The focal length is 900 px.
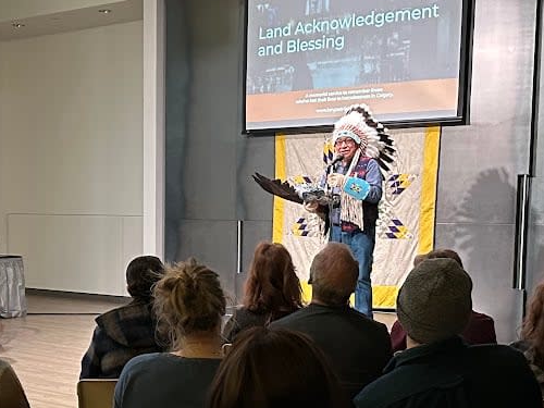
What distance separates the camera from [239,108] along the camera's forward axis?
31.0ft

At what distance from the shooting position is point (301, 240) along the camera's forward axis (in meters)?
9.10

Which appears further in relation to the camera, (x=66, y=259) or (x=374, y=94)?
(x=66, y=259)

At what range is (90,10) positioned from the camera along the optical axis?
1084cm

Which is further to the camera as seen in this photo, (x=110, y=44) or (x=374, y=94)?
(x=110, y=44)

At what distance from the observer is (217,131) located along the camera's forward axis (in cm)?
964

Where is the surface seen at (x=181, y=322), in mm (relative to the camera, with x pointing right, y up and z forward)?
(-269, -350, 2624)

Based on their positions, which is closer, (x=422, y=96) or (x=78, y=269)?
(x=422, y=96)

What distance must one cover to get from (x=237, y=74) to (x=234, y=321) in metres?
6.01

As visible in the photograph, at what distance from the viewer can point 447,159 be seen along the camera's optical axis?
836 centimetres

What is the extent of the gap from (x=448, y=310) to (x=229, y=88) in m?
7.35

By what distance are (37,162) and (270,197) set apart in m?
4.42

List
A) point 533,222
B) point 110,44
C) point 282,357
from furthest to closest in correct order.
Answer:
point 110,44, point 533,222, point 282,357

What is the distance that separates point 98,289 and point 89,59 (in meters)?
3.03

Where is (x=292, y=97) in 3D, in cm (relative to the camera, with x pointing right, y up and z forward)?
(18, 104, 914)

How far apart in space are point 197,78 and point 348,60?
5.76 feet

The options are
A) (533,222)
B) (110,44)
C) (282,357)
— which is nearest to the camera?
(282,357)

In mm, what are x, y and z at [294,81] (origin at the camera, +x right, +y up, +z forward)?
(198, 1204, 9146)

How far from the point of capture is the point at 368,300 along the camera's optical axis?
293 inches

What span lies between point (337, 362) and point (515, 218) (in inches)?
211

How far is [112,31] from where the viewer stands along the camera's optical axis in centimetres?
1160

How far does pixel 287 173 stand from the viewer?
916 centimetres

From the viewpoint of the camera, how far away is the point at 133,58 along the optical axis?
11387 mm
